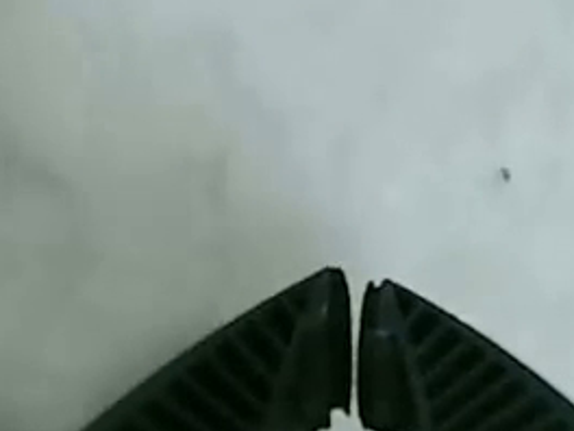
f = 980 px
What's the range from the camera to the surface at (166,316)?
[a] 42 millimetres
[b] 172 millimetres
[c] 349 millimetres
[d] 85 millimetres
b
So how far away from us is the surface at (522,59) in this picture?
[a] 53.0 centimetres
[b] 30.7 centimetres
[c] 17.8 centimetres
c
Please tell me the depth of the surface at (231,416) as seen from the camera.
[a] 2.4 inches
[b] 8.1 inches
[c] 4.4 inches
c
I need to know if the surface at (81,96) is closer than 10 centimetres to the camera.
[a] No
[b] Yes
a
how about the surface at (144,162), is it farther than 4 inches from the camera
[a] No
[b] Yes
b
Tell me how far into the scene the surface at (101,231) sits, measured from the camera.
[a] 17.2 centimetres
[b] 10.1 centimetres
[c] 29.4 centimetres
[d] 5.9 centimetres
a
